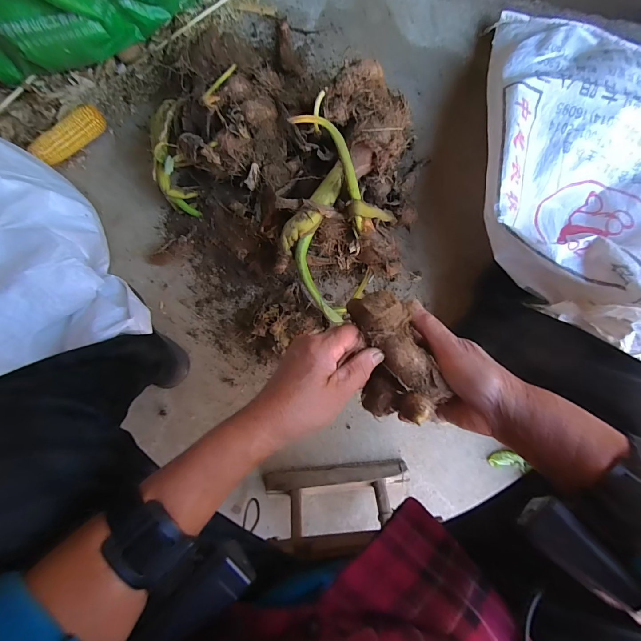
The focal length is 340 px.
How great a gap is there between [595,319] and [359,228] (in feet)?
1.15

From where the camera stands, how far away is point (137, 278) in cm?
64.5

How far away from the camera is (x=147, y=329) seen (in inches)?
20.38

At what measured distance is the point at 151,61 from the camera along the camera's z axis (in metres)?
0.63

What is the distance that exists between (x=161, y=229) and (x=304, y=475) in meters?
0.54

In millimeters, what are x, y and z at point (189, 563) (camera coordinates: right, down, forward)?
(-83, 153, 213)

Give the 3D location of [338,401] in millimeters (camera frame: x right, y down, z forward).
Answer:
(13, 60, 250)

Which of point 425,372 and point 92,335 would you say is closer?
point 425,372

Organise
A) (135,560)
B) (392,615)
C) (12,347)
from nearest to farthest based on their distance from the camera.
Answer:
(135,560), (392,615), (12,347)

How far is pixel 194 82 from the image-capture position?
53.2 centimetres

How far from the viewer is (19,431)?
233mm

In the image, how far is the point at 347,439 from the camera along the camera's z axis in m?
0.65

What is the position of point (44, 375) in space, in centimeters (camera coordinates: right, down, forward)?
(-25.6, 5.1, 31.1)

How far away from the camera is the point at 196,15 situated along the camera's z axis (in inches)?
25.41

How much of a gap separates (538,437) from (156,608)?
0.28 metres

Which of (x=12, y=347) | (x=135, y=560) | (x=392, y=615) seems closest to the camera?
(x=135, y=560)

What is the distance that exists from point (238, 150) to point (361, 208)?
215mm

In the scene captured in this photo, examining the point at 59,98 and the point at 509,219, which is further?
the point at 59,98

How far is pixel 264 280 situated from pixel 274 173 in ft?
0.63

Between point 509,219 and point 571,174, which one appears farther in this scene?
point 571,174

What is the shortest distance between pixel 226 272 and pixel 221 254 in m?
0.03

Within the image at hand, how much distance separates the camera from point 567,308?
481 millimetres

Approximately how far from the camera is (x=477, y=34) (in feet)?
2.18
